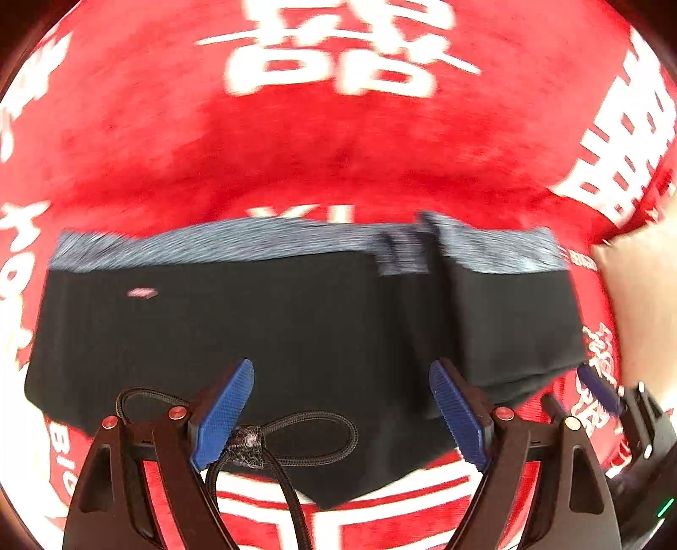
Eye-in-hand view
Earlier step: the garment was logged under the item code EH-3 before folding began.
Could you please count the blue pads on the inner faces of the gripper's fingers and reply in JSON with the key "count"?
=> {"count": 2}
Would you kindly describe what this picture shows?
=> A partly folded black garment with a blue-grey band along its top edge lies on red fabric with white characters and patterns, with two gripper fingers with blue pads reaching in from the bottom.
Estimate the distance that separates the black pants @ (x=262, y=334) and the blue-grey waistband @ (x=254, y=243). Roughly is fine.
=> About 79 millimetres
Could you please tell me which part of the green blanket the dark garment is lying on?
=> The fabric under the garment is actually red with white markings, not green, and the garment lies across its middle.
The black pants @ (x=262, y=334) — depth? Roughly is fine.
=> About 195 millimetres
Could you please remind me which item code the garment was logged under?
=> Item code EH-3.
